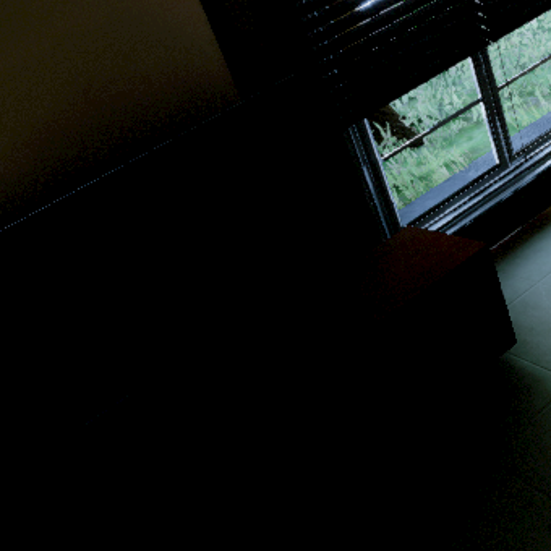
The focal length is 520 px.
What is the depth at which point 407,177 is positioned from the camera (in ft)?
16.9

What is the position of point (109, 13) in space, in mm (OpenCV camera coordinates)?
(-639, -1011, 1802)

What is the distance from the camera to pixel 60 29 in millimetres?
1730

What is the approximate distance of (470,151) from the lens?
18.5 ft

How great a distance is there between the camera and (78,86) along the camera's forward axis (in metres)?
1.82

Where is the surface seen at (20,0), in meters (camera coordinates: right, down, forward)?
(-0.92, -0.99, 1.64)

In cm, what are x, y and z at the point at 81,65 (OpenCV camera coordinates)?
(-74, -81, 180)

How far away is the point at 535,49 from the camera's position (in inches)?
292

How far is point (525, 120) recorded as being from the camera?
565cm

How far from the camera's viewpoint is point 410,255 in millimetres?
2388

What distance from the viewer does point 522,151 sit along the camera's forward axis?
3297mm

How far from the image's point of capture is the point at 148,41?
6.24ft
